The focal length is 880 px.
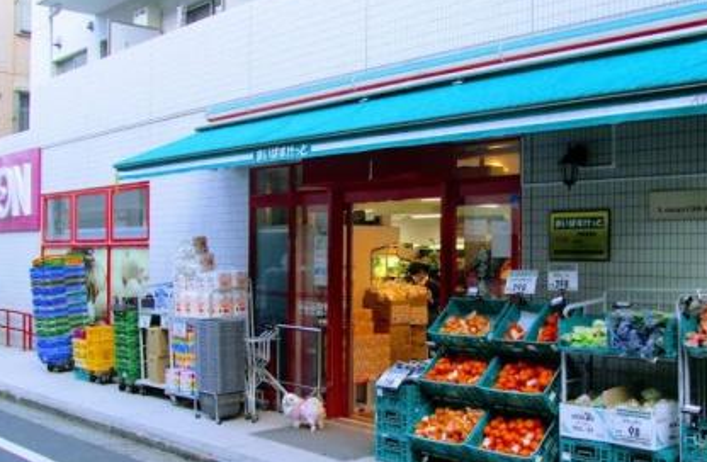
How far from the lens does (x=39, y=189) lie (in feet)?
60.0

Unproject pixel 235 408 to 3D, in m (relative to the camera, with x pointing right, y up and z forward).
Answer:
(-1.40, -2.11, 10.59)

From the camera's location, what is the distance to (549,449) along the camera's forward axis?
698 centimetres

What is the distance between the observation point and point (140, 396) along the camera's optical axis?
12.4 metres

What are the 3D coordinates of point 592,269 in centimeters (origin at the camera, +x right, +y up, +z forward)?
(212, -34, 773)

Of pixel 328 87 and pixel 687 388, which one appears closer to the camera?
pixel 687 388

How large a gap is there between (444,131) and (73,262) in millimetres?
9975

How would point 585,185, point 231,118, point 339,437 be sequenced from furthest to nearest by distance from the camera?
point 231,118 → point 339,437 → point 585,185

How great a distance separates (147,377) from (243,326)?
7.76 ft

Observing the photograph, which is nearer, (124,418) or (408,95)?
(408,95)

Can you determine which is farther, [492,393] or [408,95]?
[408,95]

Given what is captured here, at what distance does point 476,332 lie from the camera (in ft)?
25.4

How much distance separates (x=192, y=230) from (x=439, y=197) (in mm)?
5119

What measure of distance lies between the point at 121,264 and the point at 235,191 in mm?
4032

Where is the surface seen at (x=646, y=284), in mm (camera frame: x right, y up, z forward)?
(2470, -452, 7323)

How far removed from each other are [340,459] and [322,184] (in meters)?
3.37

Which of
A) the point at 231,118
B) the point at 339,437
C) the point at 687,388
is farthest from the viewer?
the point at 231,118

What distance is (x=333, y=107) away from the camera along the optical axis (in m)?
9.98

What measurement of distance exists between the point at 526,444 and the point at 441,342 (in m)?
1.27

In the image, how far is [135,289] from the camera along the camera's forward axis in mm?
14843

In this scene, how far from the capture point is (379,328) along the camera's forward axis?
10.4 metres

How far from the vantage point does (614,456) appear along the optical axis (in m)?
6.52

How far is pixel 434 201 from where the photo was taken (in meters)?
9.30
